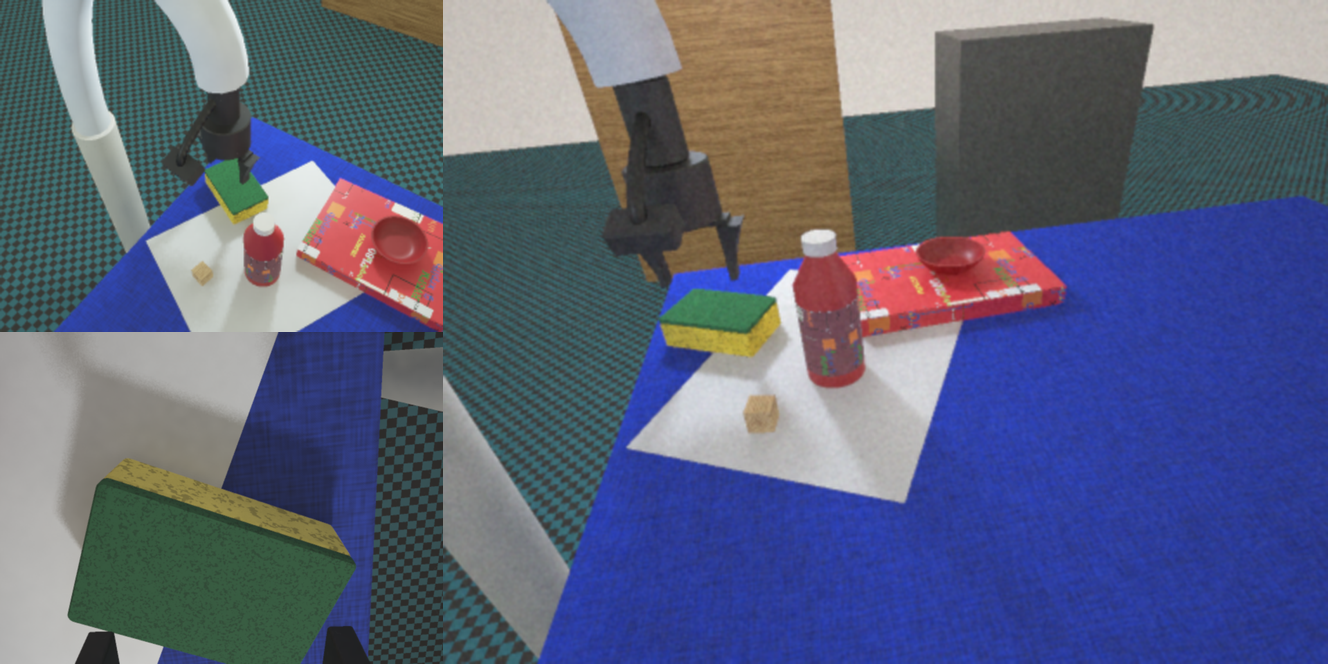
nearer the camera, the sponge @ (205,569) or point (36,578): the sponge @ (205,569)
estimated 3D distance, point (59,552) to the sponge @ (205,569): 9 cm
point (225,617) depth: 15 cm
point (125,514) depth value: 14 cm
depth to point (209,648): 16 cm
